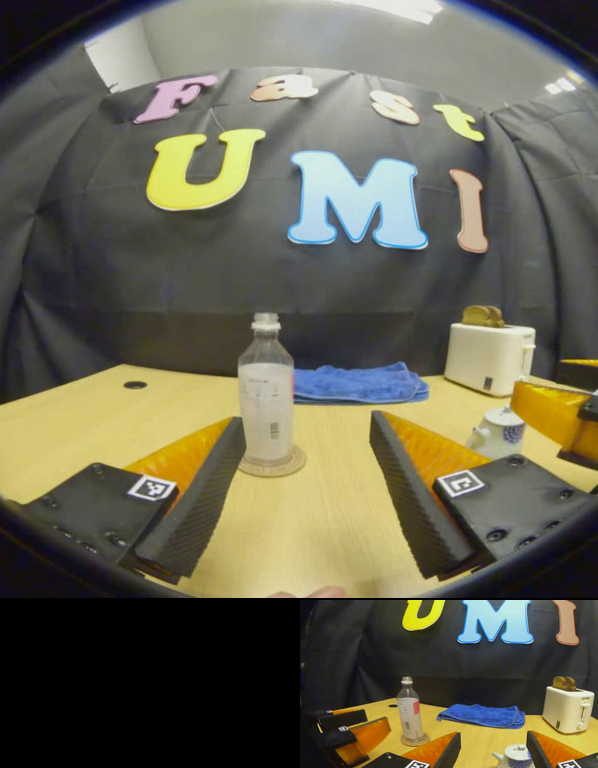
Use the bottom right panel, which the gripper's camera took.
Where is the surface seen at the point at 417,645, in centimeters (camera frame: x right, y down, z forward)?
(-18.5, -22.7, 68.5)

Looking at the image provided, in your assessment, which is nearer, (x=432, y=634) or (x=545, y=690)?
(x=545, y=690)

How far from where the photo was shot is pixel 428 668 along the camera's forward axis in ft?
2.227

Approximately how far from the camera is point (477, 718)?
48.6cm

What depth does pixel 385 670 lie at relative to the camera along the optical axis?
0.734 meters

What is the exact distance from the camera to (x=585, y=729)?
0.786 feet

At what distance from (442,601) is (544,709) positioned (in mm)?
793

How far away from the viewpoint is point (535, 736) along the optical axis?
106mm

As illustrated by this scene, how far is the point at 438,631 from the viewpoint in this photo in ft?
2.067

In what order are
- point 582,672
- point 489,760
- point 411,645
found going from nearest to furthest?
point 489,760
point 582,672
point 411,645

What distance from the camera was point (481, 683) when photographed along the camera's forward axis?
0.587 meters

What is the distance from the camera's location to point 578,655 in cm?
39.3

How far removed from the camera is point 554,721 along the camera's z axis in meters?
0.337

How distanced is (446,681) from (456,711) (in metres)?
0.178

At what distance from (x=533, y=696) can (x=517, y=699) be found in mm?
78

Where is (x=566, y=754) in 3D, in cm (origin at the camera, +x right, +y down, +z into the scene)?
(8.2, 6.7, 5.9)

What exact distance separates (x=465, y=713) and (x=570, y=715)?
1.282 ft

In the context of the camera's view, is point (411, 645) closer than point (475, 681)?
No

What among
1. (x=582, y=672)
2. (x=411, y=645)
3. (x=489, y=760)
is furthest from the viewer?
(x=411, y=645)

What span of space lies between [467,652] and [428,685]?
280 millimetres

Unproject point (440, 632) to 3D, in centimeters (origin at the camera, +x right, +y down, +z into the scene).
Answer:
(-5.5, -28.4, 62.6)

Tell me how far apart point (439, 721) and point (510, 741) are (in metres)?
0.279

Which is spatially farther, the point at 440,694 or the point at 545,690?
the point at 440,694
